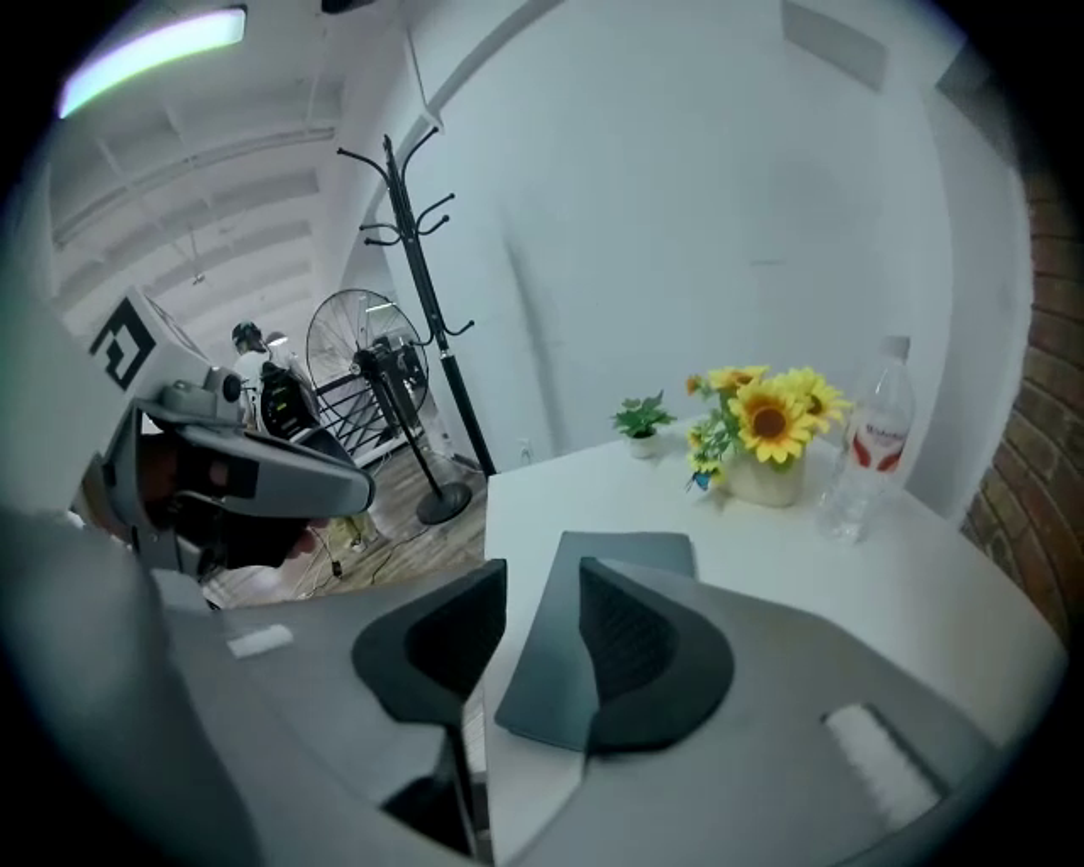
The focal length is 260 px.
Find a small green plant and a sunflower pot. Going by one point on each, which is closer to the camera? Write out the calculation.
Small green plant: at (637, 420), depth ≈ 41.2 cm
Sunflower pot: at (757, 483), depth ≈ 25.8 cm
Comparison: 25.8 < 41.2
Closer to the camera: sunflower pot
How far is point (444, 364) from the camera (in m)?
0.788
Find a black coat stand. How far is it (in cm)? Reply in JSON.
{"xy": [409, 231], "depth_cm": 59.6}
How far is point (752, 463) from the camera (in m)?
0.254
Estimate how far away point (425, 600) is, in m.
0.062
